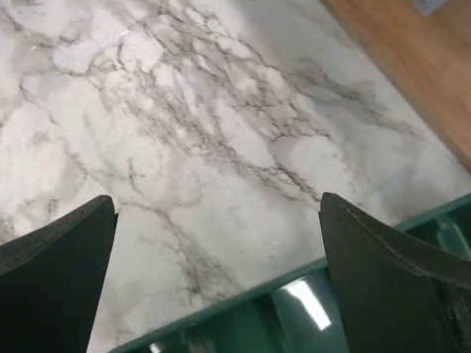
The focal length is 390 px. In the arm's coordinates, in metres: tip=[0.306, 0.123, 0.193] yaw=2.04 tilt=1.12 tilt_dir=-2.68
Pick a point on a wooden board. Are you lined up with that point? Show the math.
Wooden board: pixel (469, 63)
Spot straight below the gripper: (220, 230)
Gap right in the picture ≈ 0.225 m
Gap up in the picture ≈ 0.146 m
Picture right, in the arm's axes = (cos(yaw), sin(yaw)) = (cos(2.04), sin(2.04)) = (-0.452, 0.892)
Picture up, in the arm's axes = (-sin(yaw), cos(yaw)) = (-0.892, -0.452)
Move = gap right × picture right + gap up × picture up = 0.225 × (-0.452, 0.892) + 0.146 × (-0.892, -0.452) = (-0.232, 0.135) m
New position = tip + move = (0.306, 0.123) + (-0.232, 0.135) = (0.074, 0.258) m
Distance to move = √((-0.232)² + 0.135²) = 0.268 m
Lined up (within 0.02 m)? 0.268 ≥ 0.02, so no
